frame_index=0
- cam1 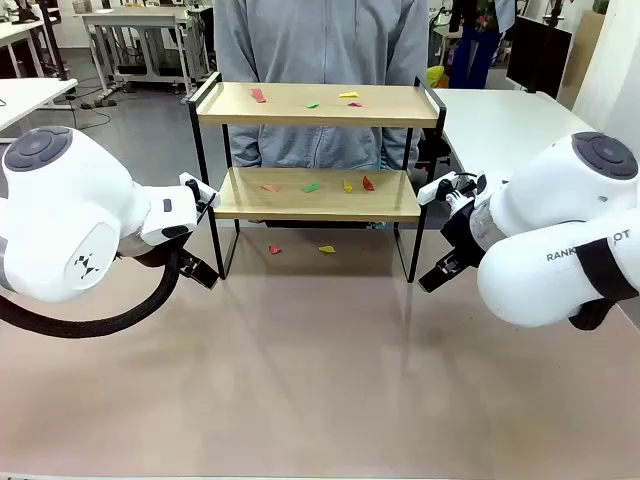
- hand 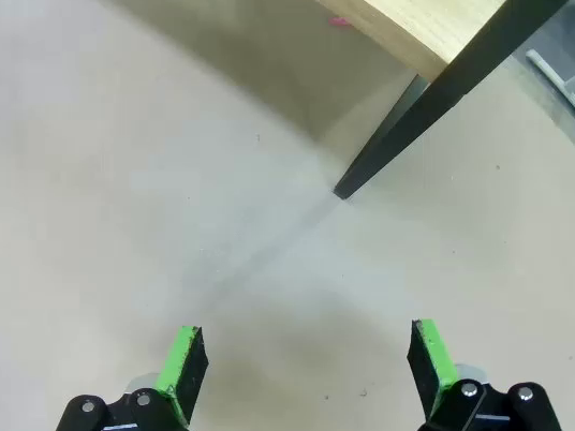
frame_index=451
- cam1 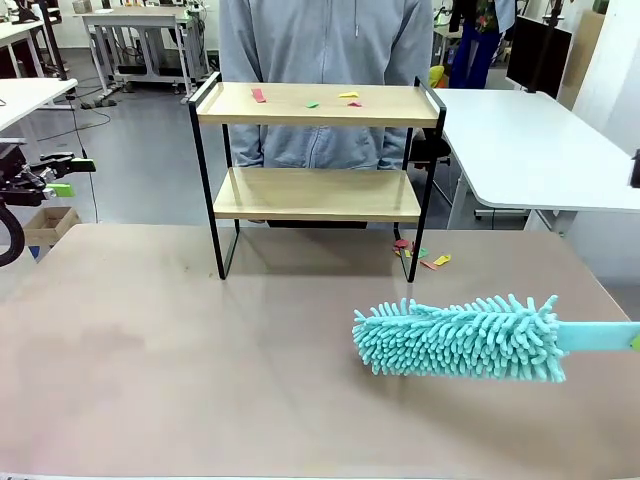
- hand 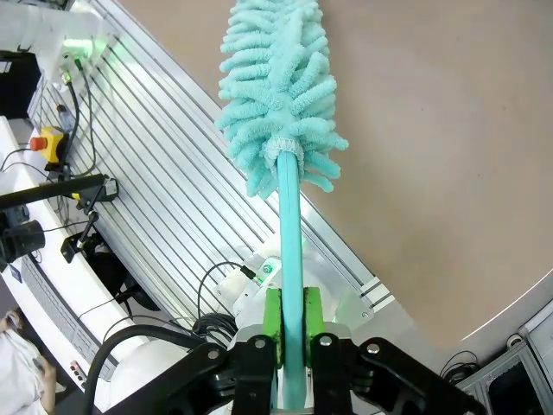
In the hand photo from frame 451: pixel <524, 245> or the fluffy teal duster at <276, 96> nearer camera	The fluffy teal duster at <276, 96>.
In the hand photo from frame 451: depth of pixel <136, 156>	63 cm.
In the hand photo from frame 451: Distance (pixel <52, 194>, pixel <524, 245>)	70 cm.
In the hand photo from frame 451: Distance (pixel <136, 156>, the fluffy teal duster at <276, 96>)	57 cm.
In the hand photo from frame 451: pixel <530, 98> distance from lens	27 cm.
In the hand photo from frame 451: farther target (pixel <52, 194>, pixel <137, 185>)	Pixel <137, 185>.
